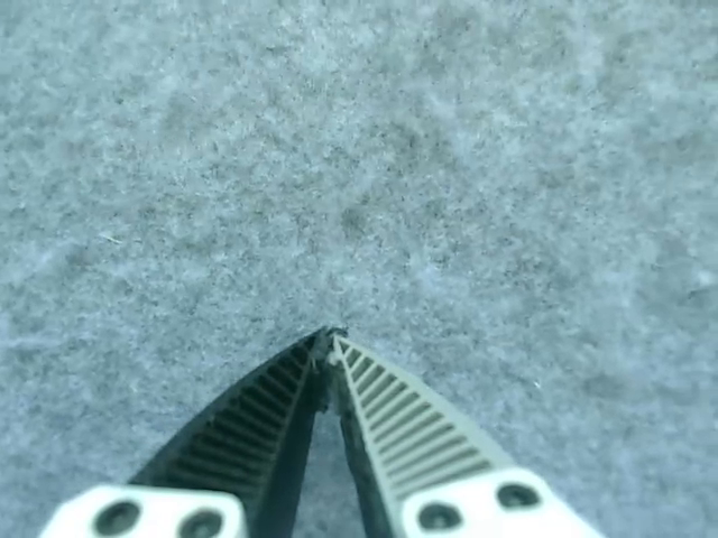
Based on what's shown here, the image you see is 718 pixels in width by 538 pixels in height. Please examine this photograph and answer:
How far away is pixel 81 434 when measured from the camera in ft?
0.45

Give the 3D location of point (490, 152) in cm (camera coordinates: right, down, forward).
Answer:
(3.6, -3.2, 13.8)

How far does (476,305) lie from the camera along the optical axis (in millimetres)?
135

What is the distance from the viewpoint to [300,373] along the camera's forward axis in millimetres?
115

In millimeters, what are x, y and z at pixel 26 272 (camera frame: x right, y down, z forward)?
(-93, 1, 142)

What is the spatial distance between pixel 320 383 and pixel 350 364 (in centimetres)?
1.1

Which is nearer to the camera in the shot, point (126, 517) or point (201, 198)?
point (126, 517)

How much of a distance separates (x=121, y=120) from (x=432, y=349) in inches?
4.26

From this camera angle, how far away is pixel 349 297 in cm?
13.6

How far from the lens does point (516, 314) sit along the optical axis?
134 mm

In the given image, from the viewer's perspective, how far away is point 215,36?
0.477 feet

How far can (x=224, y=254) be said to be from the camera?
0.456 feet

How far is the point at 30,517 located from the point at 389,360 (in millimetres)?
105

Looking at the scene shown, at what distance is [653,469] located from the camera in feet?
0.42

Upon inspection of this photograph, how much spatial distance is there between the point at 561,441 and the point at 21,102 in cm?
17.7

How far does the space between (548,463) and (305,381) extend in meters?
0.07

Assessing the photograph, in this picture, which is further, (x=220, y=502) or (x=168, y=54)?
(x=168, y=54)

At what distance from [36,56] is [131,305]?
8.0 centimetres

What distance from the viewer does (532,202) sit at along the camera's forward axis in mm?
137

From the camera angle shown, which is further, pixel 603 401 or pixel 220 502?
pixel 603 401

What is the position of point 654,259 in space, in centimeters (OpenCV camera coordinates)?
(7.8, -0.2, 13.4)
